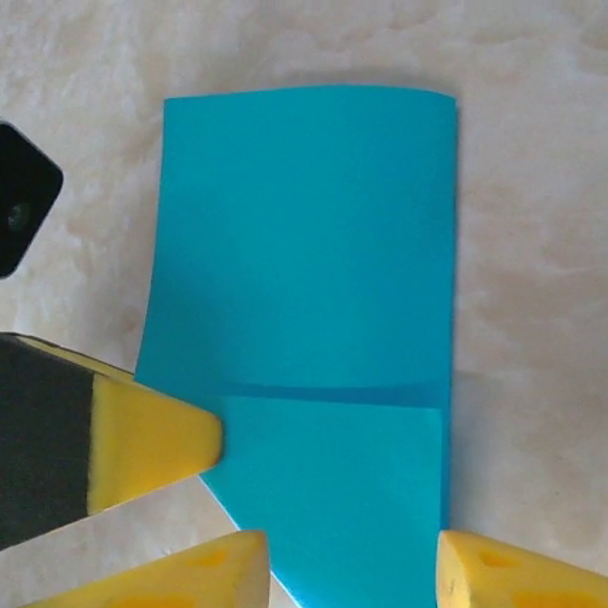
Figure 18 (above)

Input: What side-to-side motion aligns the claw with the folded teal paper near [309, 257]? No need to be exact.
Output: Maybe 14 mm to the left.
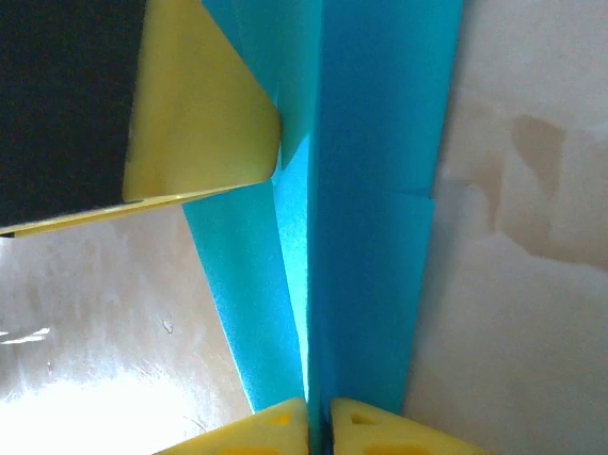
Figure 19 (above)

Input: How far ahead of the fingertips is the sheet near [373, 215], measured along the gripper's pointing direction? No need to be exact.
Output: Still 16 mm.
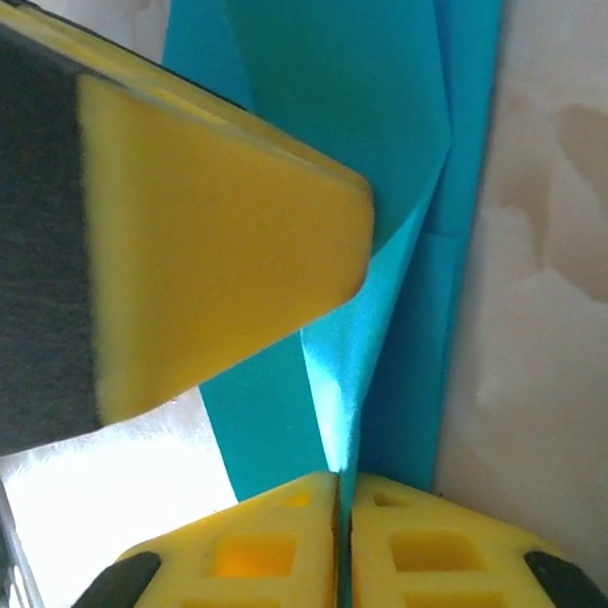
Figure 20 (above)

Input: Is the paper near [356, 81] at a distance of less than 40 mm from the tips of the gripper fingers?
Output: No.
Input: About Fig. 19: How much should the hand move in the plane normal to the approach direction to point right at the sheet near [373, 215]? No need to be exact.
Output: 11 mm to the right and 42 mm up, roughly.
